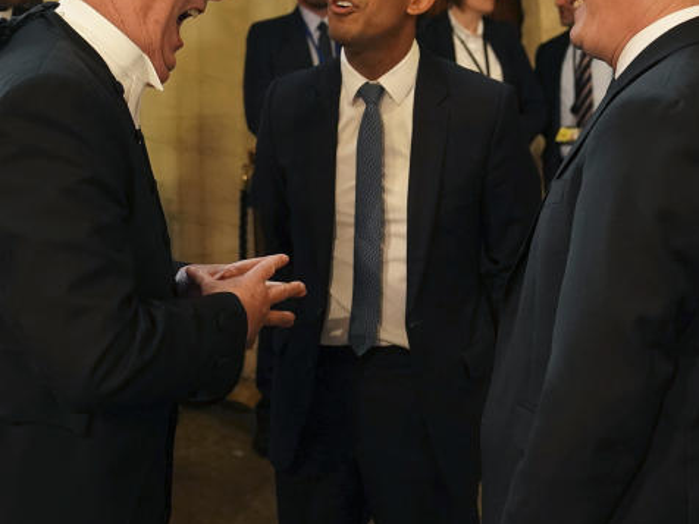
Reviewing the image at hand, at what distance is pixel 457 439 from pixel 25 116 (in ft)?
4.20

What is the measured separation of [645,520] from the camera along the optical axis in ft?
5.76

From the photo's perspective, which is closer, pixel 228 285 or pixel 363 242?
pixel 228 285

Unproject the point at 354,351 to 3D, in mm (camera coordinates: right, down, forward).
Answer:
(9, 171, 2732)

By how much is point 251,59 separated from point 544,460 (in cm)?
409

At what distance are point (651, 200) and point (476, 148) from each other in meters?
1.07

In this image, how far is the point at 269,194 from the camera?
2.88 metres

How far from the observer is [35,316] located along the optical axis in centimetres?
170

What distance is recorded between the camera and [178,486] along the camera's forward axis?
477cm

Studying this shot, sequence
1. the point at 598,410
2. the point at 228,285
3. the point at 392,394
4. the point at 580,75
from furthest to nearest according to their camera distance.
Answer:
1. the point at 580,75
2. the point at 392,394
3. the point at 228,285
4. the point at 598,410

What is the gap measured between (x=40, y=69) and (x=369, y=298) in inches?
43.4

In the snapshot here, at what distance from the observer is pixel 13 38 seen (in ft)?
6.34

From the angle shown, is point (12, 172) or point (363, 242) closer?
point (12, 172)

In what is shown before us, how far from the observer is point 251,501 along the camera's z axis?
4641 mm

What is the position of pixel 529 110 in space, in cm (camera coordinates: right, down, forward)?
(74, -63, 588)

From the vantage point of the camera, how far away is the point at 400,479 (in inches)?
107

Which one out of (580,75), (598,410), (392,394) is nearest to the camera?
(598,410)

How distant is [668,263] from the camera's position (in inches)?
66.3

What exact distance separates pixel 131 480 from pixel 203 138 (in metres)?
4.08

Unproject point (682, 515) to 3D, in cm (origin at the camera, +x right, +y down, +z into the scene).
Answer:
(40, 31, 176)

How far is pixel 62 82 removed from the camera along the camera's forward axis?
68.8 inches

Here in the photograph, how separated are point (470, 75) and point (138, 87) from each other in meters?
1.04
